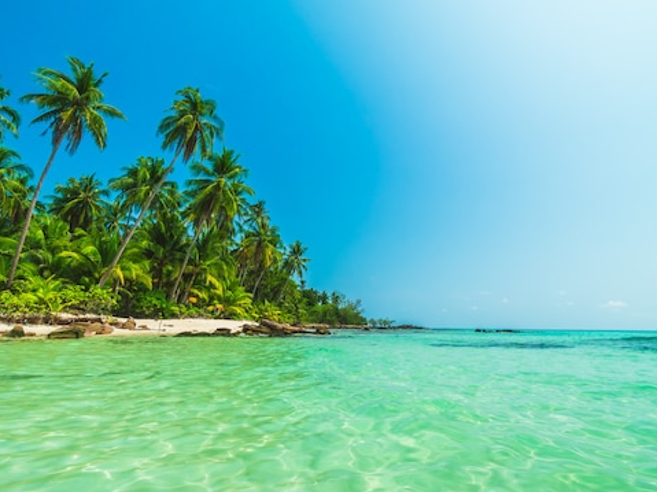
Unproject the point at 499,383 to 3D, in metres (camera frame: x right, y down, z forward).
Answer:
(3.92, 3.13, 8.79)

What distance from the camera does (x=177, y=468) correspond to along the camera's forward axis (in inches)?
142

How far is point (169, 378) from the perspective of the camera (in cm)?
822

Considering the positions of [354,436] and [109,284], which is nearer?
[354,436]

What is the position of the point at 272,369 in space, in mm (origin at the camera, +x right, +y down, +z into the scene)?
(-1392, 3151, 10296)

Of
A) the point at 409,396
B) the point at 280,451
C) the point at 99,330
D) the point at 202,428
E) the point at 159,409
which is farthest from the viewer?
the point at 99,330

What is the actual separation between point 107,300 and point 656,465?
2515 cm

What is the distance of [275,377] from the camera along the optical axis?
888 cm

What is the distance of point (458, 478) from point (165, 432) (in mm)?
3210

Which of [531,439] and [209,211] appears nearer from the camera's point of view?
[531,439]

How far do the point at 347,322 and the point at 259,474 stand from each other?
61.0 meters

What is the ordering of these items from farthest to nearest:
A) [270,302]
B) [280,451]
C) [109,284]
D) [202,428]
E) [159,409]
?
1. [270,302]
2. [109,284]
3. [159,409]
4. [202,428]
5. [280,451]

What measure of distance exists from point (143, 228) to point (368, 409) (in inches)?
1207

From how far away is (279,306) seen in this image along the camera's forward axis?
167 ft

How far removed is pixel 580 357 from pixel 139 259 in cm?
2715

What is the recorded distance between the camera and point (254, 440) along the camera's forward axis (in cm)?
441

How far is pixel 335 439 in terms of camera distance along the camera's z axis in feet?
15.0

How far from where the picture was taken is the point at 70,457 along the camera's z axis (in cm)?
383

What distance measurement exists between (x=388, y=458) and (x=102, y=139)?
26402 mm

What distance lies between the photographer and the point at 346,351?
17.6 meters

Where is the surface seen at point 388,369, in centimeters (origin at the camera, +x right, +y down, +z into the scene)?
(174, 352, 1123)

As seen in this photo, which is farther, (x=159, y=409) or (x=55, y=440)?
(x=159, y=409)

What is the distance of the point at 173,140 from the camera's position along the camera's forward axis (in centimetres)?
2842
